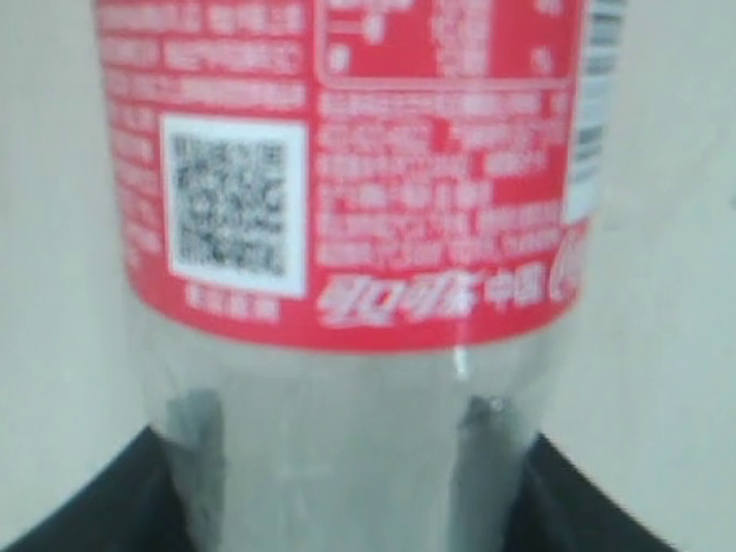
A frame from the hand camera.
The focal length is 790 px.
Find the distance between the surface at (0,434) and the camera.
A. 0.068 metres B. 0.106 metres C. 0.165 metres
C

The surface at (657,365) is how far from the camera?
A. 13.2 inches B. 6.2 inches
B

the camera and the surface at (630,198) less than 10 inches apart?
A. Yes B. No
A

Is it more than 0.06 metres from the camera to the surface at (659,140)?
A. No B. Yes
B

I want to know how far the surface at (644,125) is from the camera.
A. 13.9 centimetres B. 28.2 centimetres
A

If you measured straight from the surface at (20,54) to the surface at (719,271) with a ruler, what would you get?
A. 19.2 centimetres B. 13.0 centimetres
B

